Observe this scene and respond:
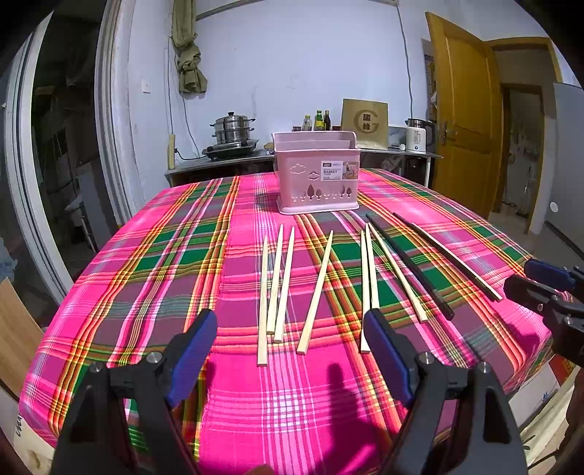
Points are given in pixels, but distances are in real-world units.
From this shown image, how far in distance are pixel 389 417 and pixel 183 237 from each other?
13.77 inches

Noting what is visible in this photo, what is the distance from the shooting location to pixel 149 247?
31.4cm

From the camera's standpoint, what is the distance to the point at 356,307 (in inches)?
7.53

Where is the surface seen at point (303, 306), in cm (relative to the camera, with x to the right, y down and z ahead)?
(1.3, 5.0, 19.7)

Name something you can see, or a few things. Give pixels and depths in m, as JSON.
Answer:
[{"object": "pale chopsticks", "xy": [275, 285], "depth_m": 0.221}, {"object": "plaid tablecloth", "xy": [146, 263], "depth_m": 0.273}]

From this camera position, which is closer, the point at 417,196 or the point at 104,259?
the point at 104,259

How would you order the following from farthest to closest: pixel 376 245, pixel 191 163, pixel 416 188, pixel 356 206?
pixel 191 163 → pixel 416 188 → pixel 356 206 → pixel 376 245

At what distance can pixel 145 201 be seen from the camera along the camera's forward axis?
1.057m

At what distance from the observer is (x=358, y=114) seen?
3.624 ft

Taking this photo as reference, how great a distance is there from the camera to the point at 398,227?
0.314 metres

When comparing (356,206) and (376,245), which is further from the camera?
(356,206)

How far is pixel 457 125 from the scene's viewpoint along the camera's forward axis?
43.54 inches

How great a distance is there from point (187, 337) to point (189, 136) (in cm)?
181.4

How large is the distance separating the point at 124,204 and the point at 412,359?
138.2 cm

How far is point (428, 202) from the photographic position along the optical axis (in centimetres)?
41.4

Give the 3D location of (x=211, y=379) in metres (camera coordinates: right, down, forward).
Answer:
(-0.056, 0.092, 0.135)

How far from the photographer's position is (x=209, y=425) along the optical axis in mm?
104

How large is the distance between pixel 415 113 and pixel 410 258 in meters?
1.895
